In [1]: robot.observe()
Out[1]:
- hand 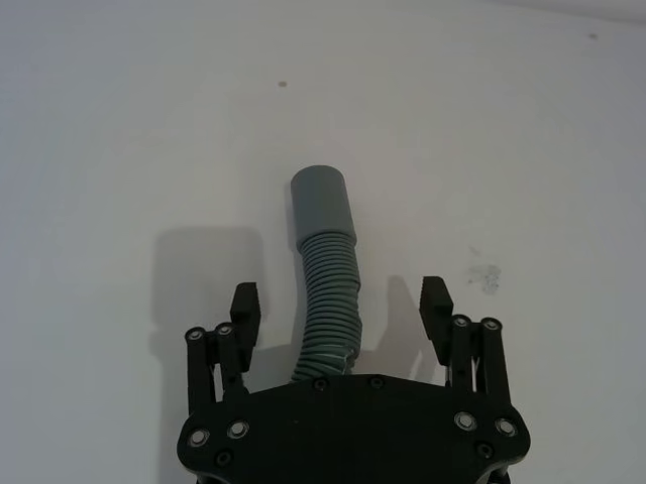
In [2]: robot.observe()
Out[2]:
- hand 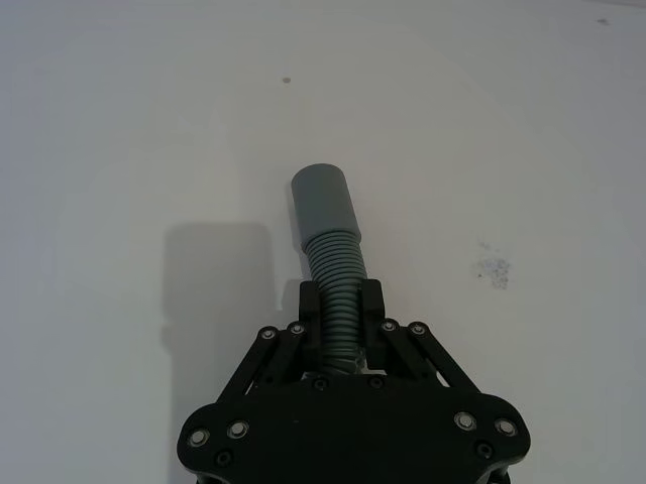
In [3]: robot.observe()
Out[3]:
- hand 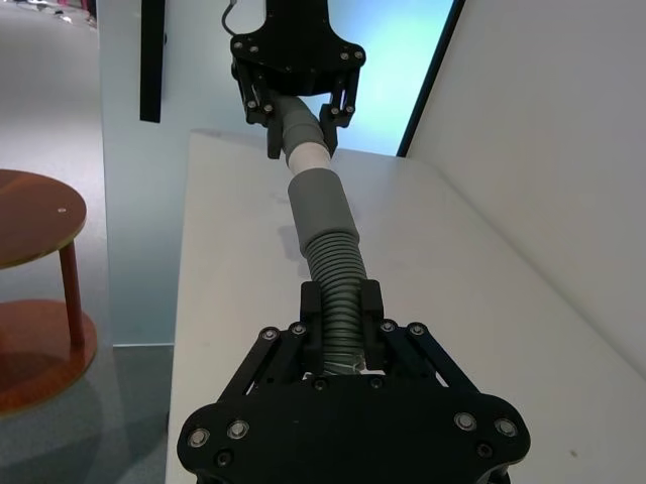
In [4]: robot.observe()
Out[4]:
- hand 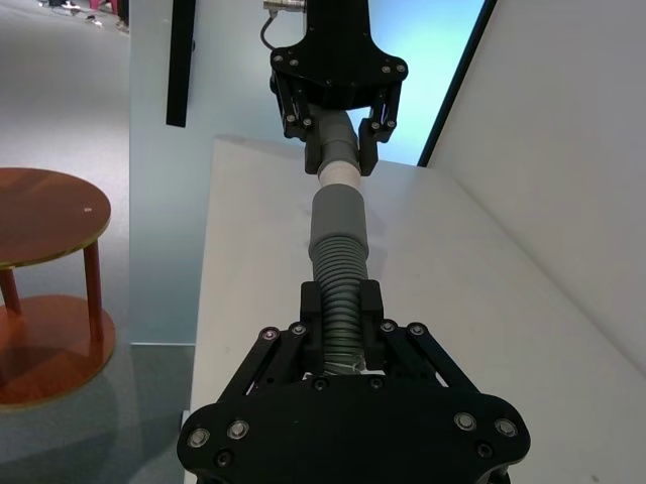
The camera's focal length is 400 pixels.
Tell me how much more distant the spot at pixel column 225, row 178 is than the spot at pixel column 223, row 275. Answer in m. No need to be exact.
0.17
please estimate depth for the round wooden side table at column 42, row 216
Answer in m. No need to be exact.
0.86
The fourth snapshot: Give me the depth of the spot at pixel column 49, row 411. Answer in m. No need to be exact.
0.96
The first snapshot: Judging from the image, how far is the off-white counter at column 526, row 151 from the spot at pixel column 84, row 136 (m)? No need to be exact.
0.27
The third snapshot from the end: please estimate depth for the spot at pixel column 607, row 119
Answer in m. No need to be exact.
0.27
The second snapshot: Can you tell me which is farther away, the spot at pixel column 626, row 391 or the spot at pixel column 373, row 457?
spot at pixel column 626, row 391
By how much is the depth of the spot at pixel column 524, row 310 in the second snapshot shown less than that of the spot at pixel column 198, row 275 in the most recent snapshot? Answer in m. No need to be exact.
0.85
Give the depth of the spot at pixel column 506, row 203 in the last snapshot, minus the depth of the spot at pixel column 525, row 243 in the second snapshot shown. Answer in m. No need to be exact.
0.43
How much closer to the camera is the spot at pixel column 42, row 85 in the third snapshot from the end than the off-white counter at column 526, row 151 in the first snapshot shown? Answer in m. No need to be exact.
0.04
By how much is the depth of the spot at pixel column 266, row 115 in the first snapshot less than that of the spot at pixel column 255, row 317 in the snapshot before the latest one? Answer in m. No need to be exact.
0.10
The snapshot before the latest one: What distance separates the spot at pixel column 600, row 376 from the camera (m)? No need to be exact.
0.37
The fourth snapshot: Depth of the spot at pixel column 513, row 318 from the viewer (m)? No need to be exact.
0.44
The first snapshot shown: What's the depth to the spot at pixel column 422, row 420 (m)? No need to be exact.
0.11
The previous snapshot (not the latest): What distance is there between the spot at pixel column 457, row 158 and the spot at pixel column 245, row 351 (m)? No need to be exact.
0.58
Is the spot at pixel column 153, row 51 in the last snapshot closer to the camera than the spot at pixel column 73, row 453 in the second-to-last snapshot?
yes
